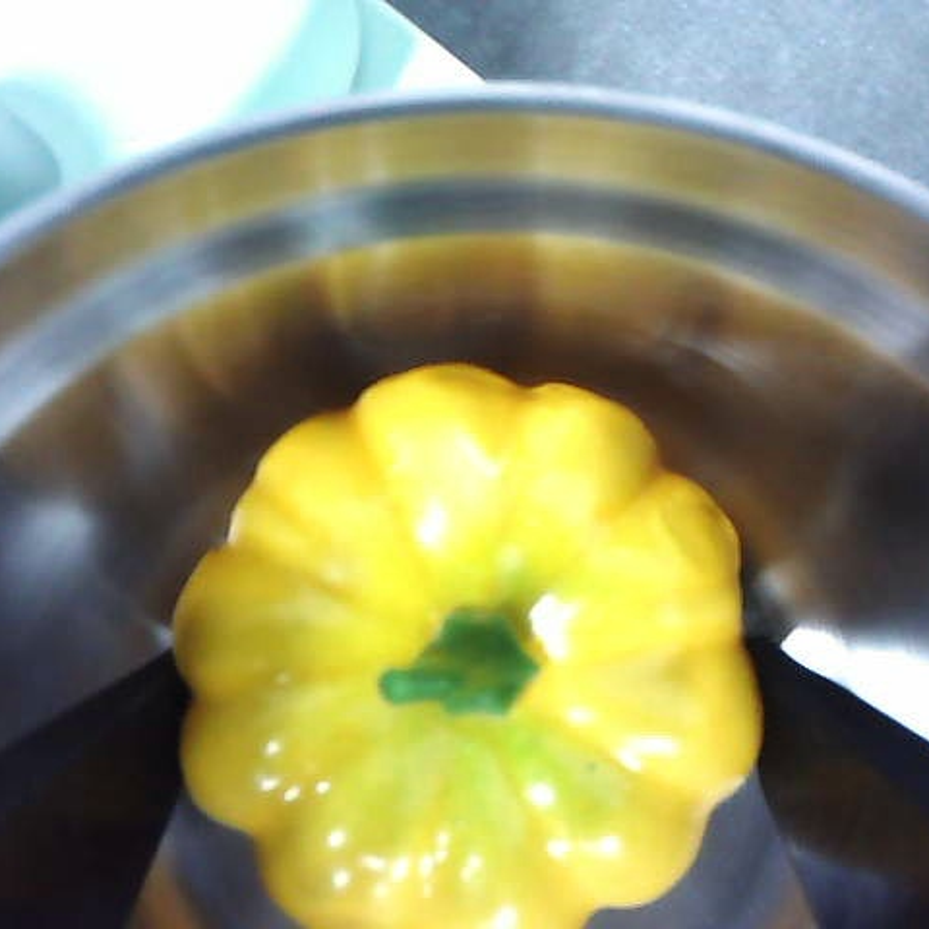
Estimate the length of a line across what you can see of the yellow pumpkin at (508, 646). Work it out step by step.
Physical span: about 6.6 cm
Edge pixels: (177, 646), (742, 646)
Apparent span = 742 - 177 = 565 px
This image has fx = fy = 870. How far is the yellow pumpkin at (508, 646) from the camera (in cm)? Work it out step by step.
Distance = focal length * physical span / apparent span = 870 * 6.6 / 565 = 10.2 cm
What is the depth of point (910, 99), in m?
0.220
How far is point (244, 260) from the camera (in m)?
0.094
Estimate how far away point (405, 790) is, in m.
0.093
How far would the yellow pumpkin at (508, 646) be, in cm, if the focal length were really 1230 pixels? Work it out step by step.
Distance = focal length * physical span / apparent span = 1230 * 6.6 / 565 = 14.4 cm
